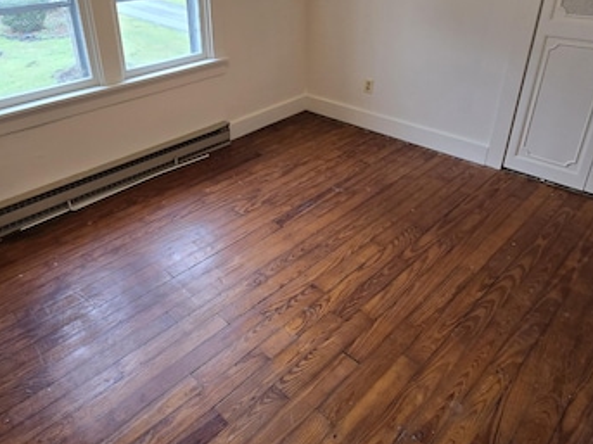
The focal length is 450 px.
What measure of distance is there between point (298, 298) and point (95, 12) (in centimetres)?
185

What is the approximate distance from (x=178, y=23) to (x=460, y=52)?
6.10 ft

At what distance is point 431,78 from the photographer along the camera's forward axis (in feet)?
10.4

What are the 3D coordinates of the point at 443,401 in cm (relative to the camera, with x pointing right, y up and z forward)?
(49, -59, 173)

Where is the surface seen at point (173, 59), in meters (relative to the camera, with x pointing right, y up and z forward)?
(-0.83, 1.10, 2.83)

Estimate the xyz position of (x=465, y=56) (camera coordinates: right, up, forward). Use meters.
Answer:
(1.08, 1.09, 2.93)

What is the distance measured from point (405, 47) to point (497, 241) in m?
1.52

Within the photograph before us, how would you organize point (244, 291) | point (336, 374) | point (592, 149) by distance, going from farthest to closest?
point (592, 149) > point (244, 291) > point (336, 374)

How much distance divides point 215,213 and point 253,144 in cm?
97

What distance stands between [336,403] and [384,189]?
4.93 feet

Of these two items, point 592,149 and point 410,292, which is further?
point 592,149

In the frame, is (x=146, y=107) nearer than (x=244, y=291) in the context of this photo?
No

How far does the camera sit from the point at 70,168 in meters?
2.54

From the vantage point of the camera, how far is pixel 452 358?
188 centimetres

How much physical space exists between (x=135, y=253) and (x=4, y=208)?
0.78m

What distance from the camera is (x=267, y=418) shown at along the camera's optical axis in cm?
164

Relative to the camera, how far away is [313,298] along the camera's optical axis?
82.6 inches

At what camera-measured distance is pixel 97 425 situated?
158cm

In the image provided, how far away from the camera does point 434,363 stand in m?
1.86

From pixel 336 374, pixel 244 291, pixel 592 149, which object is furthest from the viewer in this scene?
pixel 592 149

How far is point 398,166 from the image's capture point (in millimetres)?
3134

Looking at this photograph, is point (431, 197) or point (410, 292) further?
point (431, 197)

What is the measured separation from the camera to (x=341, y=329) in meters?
1.96
